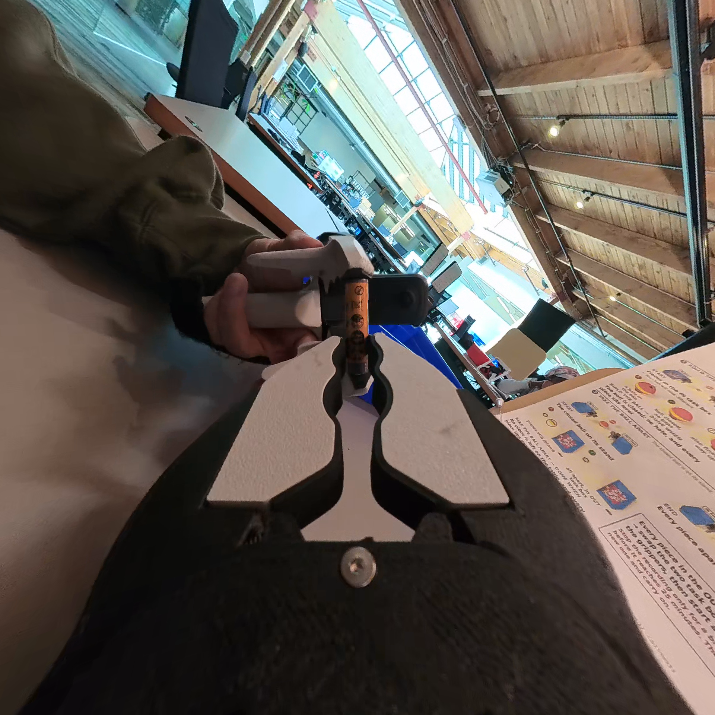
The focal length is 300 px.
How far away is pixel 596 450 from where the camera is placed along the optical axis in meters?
0.34

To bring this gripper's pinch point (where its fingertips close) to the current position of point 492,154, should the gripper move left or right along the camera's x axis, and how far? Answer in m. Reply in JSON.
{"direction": "right", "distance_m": 2.198}

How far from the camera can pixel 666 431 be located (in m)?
0.33

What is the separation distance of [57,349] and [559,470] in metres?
0.44

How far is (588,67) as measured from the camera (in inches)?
114.22

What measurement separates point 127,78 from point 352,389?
195.49 inches

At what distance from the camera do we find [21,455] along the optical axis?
128mm

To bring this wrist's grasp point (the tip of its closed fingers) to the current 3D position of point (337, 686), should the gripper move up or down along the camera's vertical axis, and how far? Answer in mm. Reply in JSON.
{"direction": "down", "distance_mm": 50}

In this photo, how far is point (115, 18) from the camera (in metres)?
3.68

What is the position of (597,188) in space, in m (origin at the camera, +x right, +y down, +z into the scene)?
(3.401, -2.397, 4.257)

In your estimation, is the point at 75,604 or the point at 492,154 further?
the point at 492,154

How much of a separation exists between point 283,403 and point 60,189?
248 millimetres

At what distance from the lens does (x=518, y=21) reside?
3.32 m

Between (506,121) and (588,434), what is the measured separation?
5.49m

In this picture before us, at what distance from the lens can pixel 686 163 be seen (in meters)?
2.51

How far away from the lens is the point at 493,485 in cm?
6.7

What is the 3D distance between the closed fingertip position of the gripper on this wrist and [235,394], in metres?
0.15

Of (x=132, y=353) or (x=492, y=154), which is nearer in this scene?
(x=132, y=353)

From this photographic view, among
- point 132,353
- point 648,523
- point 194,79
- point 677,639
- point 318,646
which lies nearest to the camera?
point 318,646

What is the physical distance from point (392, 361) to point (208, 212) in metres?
0.23

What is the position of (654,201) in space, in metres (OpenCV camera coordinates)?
(3.598, -1.893, 3.634)

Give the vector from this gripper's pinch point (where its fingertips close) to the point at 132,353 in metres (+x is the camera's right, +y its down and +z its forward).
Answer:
(-0.151, 0.005, 0.057)

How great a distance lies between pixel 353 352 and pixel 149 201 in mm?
211

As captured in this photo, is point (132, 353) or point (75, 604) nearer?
point (75, 604)

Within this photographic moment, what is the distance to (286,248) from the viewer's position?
0.660 ft

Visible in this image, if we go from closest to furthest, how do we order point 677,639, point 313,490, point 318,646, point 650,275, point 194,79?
1. point 318,646
2. point 313,490
3. point 677,639
4. point 194,79
5. point 650,275

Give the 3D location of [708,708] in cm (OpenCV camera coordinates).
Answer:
(23.8, 23.8, 20.3)
